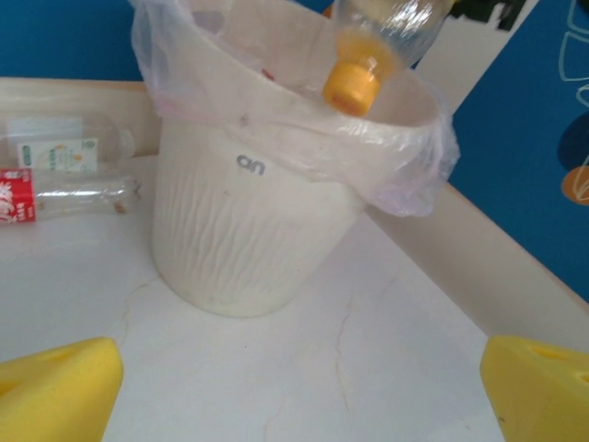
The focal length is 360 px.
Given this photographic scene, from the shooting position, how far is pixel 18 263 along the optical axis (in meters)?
0.39

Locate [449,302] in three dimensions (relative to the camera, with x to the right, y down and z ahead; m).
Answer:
(0.268, 0.142, 0.625)

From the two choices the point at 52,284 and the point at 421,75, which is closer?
the point at 52,284

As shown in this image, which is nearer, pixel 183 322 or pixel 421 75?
pixel 183 322

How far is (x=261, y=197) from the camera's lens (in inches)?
11.77

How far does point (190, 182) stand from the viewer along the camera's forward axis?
1.058 feet

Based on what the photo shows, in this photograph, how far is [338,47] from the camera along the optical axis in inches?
8.00

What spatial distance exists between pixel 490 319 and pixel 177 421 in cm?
58.0

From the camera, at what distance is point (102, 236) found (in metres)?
0.45

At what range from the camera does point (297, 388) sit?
412 mm

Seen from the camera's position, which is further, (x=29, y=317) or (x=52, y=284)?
(x=52, y=284)

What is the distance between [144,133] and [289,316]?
361 mm

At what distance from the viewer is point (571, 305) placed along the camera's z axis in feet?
1.89

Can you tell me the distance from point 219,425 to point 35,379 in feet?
1.10

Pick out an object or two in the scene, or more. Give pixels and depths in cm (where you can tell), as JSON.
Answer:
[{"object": "green-labelled bottle", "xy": [64, 147], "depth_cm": 44.9}, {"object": "clear liner", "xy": [405, 157]}]

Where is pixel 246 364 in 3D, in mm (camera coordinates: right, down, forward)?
(-56, 163, 409)

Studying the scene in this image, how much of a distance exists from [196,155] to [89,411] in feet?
0.79

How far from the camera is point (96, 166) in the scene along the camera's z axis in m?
0.49
